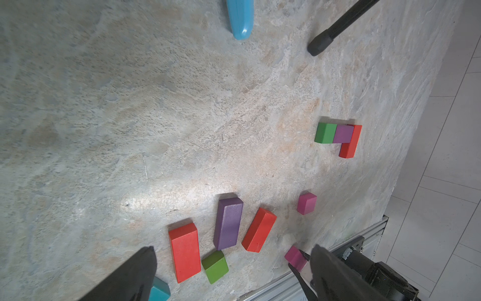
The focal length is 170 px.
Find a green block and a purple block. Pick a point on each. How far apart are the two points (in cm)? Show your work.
Green block: at (214, 264), depth ~ 21.4 cm
Purple block: at (229, 209), depth ~ 20.1 cm
Gap in the image plane ~ 7.1 cm
Depth gap = 21.4 - 20.1 = 1.3 cm
Total distance = sqrt(gap in the image plane**2 + depth gap**2) = sqrt(7.1**2 + 1.3**2) = 7.2 cm
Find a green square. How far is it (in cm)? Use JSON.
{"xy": [326, 129], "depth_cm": 25.9}
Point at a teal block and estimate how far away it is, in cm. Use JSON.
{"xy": [161, 291], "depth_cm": 18.3}
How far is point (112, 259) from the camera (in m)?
0.161
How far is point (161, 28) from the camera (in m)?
0.133
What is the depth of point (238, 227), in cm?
21.7
